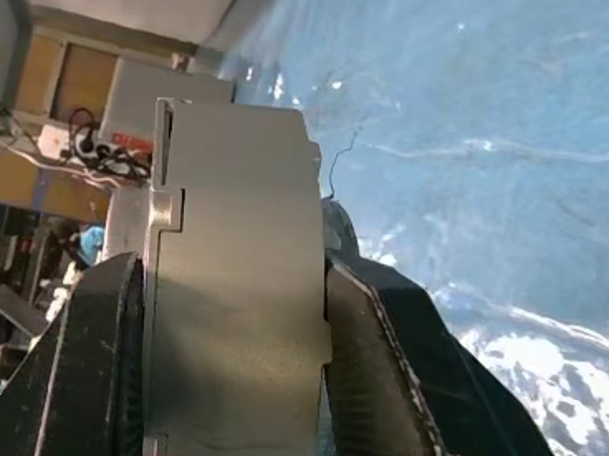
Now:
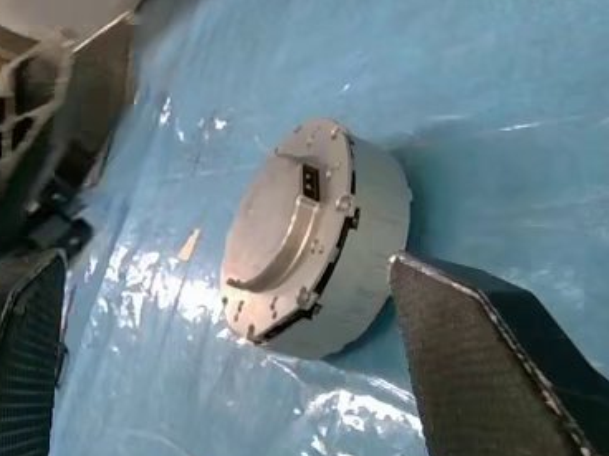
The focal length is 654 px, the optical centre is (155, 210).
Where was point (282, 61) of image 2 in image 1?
[394, 11]
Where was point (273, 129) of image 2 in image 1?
[392, 80]
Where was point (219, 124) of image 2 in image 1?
[334, 85]
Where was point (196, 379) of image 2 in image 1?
hidden
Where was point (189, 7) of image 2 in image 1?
out of view
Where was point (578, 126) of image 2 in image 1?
out of view
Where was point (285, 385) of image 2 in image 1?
hidden
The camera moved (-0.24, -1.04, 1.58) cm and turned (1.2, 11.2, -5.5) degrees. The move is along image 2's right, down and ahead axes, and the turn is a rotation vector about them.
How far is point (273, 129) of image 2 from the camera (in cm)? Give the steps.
Same point in image 1: (392, 80)
Lens distortion: small
Corrected for the turn = (392, 80) rotated by (-1.2, -11.2, 5.5) degrees = (265, 116)
Disparity in y = 116 - 129 = -13 px
Pixels from centre = 116 - 210 = -94 px
Depth = (focal length * move down - pixels from centre * move ahead) / disparity = (654 * (-1.04) - (-94) * 1.58) / (-13) = (-680.16 - (-148.52)) / (-13) = -531.64 / (-13) = 40.9 cm
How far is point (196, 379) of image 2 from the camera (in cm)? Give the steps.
Same point in image 1: hidden, so can't triangulate
Estimated depth ~ 37.8 cm
